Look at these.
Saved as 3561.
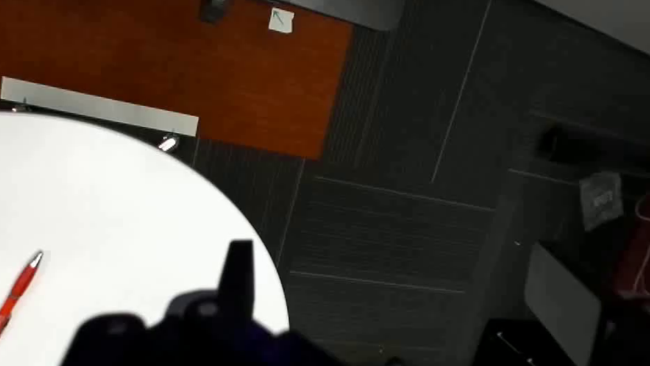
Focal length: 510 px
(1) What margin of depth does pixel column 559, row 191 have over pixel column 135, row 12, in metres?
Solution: Approximately 0.79 m
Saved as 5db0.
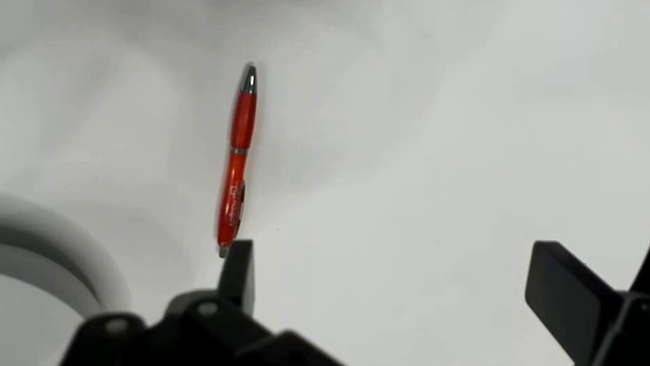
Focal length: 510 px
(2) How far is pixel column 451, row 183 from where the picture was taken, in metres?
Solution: Approximately 0.38 m
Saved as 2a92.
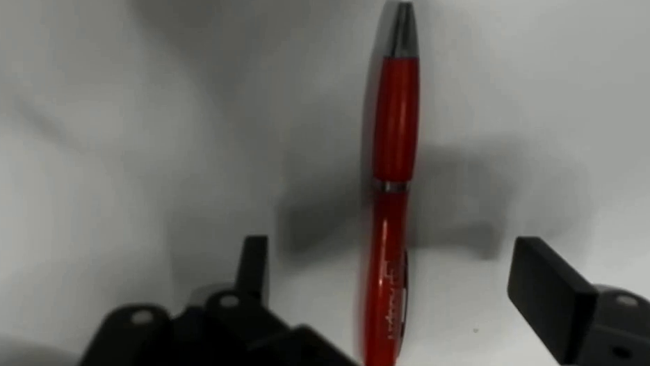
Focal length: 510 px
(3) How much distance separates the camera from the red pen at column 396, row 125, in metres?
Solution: Approximately 0.15 m
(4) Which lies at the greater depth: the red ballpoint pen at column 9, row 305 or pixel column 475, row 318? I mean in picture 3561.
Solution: Pixel column 475, row 318
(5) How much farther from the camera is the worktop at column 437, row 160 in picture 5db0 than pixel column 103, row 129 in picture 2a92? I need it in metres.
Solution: 0.22 m
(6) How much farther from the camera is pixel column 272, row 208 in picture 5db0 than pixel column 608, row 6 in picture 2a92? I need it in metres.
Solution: 0.20 m
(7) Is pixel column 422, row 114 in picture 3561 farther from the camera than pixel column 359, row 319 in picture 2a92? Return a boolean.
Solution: True
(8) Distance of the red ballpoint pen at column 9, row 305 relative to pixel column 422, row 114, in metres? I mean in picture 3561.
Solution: Approximately 1.46 m
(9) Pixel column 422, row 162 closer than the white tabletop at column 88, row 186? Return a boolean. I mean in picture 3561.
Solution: False
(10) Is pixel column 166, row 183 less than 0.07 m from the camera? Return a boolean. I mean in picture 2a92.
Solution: False
